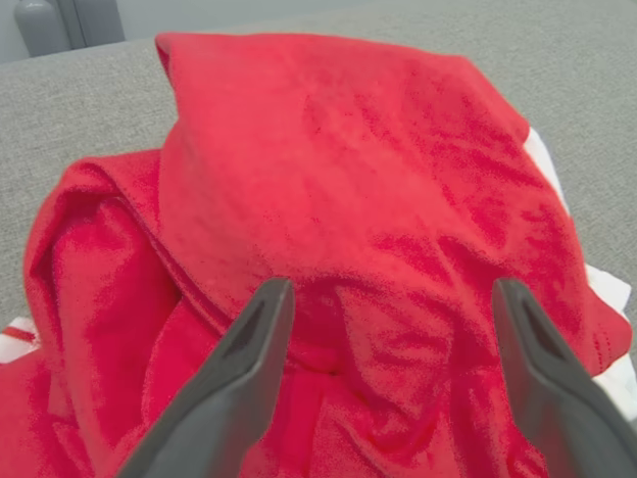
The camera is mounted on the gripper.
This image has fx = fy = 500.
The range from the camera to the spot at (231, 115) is 16 centimetres.
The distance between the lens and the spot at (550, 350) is 8 centimetres.
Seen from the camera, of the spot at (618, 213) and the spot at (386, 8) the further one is the spot at (386, 8).
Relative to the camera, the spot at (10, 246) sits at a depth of 22 centimetres.
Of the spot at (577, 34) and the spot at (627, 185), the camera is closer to the spot at (627, 185).
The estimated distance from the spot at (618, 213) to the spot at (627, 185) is 3 centimetres.
